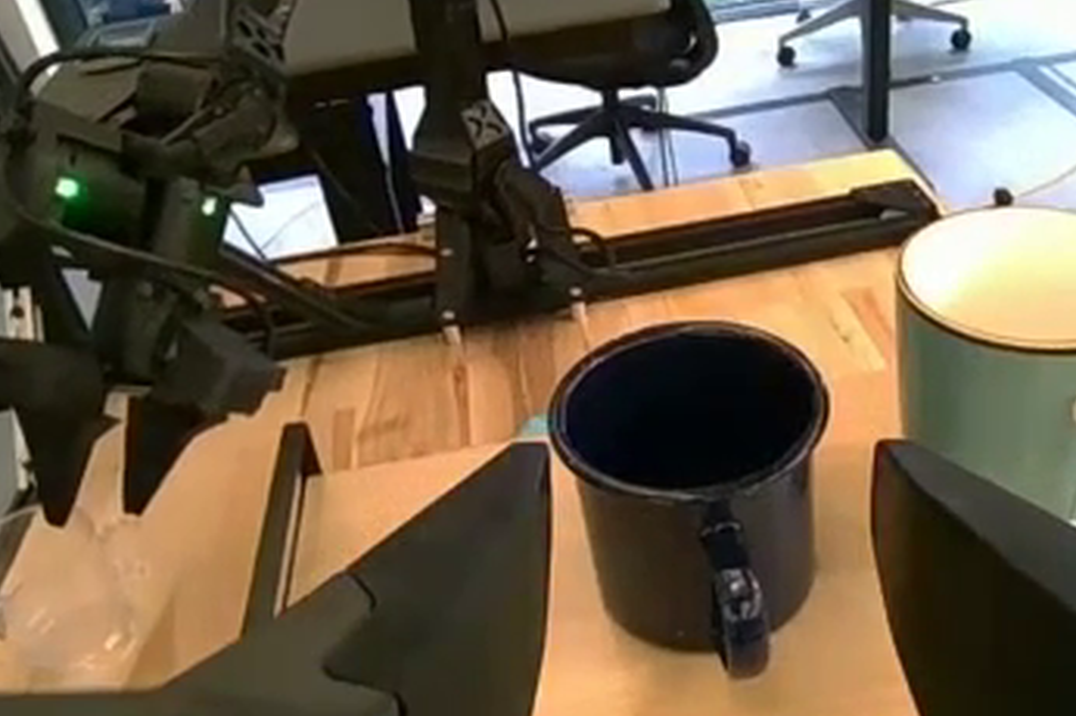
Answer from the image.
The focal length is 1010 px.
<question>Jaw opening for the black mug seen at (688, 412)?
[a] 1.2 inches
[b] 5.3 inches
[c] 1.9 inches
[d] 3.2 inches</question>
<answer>d</answer>
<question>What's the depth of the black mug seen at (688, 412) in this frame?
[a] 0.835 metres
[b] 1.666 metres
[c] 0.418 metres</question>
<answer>c</answer>
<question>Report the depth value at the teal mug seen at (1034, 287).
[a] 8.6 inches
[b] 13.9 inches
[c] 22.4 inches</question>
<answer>b</answer>
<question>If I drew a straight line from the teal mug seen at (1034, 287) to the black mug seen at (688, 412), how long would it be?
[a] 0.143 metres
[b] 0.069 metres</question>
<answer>a</answer>
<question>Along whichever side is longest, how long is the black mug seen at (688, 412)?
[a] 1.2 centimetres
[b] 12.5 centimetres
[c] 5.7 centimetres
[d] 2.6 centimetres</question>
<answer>b</answer>
